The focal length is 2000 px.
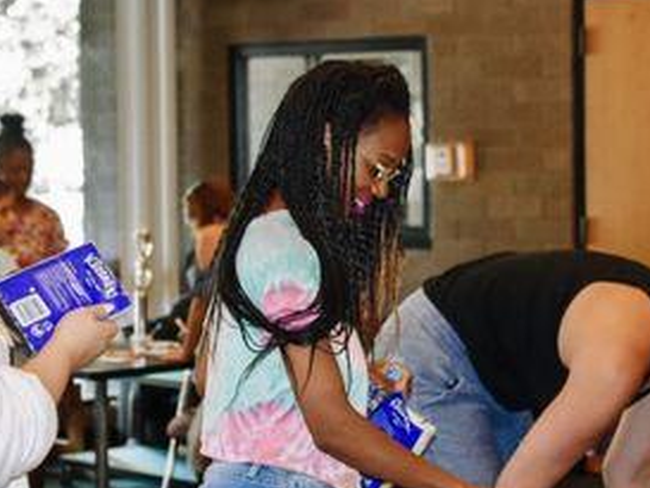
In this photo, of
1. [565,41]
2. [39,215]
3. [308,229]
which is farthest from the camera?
[565,41]

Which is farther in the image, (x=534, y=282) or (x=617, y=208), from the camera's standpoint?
(x=617, y=208)

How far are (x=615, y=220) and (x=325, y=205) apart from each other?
672 centimetres

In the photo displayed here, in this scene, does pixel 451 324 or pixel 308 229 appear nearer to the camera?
pixel 308 229

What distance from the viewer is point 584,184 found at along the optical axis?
9552 millimetres

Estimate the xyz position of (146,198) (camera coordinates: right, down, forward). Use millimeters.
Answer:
(-958, -243, 10743)

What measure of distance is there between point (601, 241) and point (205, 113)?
99.1 inches

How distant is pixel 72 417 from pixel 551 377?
526 centimetres

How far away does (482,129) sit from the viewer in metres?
9.87

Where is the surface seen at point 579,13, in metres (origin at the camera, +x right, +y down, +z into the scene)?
(1.20, -1.08, 9.49)

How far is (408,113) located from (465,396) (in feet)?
2.51

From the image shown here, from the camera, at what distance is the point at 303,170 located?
2882mm

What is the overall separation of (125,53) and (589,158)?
2.65 meters

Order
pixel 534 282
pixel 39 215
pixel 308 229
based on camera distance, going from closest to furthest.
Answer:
pixel 308 229
pixel 534 282
pixel 39 215

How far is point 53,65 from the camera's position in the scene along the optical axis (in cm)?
1038

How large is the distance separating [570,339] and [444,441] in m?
0.35

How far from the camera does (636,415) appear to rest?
136 inches

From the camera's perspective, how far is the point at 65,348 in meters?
2.22

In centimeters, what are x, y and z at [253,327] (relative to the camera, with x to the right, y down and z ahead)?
(-10, 12, 282)

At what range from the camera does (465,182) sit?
9931 millimetres

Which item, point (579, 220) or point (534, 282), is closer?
point (534, 282)

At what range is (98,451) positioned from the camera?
7.60 meters

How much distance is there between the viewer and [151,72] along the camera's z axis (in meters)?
10.8
